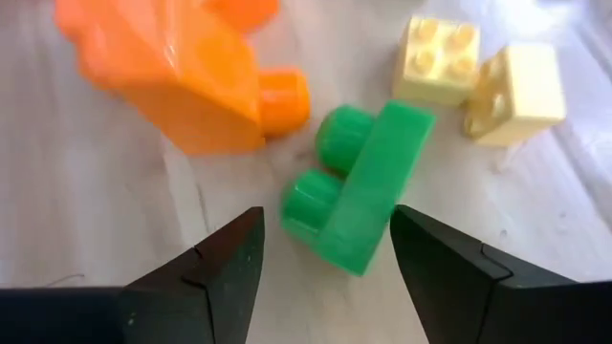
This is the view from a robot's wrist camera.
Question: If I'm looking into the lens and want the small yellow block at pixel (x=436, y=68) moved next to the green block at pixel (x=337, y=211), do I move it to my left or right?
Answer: right

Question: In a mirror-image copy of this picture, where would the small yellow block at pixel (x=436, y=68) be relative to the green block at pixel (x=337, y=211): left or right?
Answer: left

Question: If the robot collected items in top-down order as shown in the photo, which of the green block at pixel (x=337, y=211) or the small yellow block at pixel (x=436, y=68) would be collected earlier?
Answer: the small yellow block

